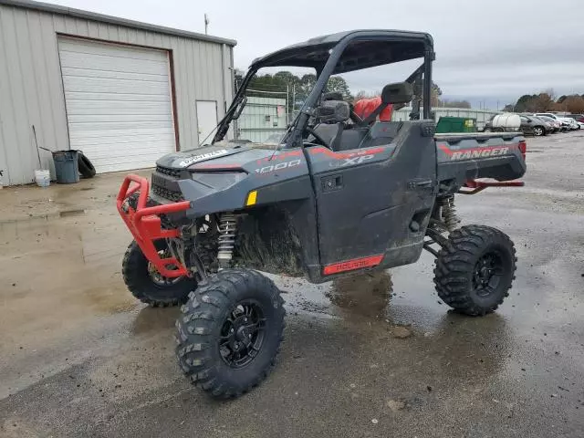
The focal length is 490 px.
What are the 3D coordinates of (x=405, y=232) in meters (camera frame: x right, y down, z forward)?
(0.93, 0.11, 3.99)

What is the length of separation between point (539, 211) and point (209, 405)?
776cm

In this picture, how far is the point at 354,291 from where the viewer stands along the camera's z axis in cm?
500

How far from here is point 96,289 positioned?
16.7 feet

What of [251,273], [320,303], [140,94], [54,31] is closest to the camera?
[251,273]

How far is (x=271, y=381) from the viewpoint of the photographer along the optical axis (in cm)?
331

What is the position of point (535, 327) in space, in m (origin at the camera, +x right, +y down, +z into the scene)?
(2.05, 0.91, 4.11)

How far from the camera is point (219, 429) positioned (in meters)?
2.81

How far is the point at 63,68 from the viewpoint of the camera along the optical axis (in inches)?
505

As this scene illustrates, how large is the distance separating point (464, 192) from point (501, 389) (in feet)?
8.05

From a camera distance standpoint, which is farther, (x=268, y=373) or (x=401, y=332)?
(x=401, y=332)

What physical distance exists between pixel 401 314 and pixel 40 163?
36.5ft

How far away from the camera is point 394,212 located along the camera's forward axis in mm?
3816

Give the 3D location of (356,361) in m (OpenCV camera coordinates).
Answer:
(0.47, 1.05, 3.57)

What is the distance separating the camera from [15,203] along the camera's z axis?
9.89 m

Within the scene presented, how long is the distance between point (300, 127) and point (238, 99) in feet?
4.72

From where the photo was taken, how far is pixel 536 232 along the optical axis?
287 inches

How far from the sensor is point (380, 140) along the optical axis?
3877 mm

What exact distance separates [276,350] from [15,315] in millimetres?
2660

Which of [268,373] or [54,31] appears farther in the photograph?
[54,31]

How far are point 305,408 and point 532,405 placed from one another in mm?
1400

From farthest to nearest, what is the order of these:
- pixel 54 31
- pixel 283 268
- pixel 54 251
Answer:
pixel 54 31 > pixel 54 251 > pixel 283 268
